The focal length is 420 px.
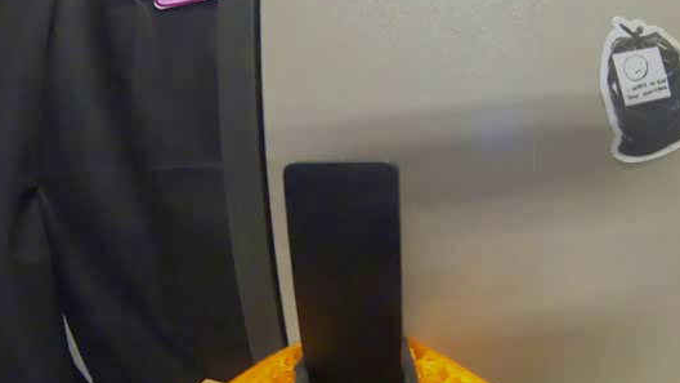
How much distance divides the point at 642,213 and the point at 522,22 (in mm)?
90

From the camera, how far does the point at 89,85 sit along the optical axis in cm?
77.7

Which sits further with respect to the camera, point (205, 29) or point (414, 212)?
point (205, 29)

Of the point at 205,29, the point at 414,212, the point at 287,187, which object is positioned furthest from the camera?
the point at 205,29

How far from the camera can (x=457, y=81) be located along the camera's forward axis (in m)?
0.132

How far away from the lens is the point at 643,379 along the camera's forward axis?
132mm

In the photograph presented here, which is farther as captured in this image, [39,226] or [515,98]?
[39,226]

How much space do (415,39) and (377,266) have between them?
0.287ft

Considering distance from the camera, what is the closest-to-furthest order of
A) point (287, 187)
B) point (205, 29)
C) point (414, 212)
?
point (287, 187) → point (414, 212) → point (205, 29)

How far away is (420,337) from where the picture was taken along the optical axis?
0.503 ft

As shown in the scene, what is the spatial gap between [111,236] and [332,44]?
2.849 feet

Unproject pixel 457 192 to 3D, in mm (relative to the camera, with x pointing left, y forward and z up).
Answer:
(-41, 140, -1)

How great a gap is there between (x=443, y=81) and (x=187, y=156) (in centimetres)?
73.1

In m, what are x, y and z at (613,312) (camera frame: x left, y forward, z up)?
(-0.107, 0.131, -0.057)

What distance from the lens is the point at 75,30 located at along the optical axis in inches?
30.26

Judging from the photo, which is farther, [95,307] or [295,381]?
[95,307]

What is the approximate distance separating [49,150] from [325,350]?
99.7 centimetres

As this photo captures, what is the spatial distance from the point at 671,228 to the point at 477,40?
0.110 m

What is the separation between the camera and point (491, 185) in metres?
0.136

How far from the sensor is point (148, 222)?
0.806 meters

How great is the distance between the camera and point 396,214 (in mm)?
108

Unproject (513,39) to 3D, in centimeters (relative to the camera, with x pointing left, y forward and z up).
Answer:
(-5.9, 12.3, 5.9)

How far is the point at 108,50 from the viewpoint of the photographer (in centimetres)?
78.4
